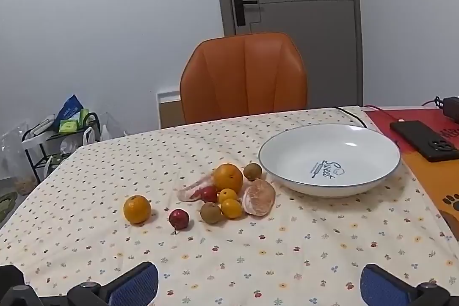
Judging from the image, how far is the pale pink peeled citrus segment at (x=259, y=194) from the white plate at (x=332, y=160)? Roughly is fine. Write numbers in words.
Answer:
one hundred forty-eight millimetres
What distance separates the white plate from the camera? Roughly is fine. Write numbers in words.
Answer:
four hundred ninety-three millimetres
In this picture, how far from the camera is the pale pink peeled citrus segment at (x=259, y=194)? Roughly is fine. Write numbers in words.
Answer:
four hundred nineteen millimetres
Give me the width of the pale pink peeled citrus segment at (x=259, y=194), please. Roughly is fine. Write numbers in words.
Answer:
forty-five millimetres
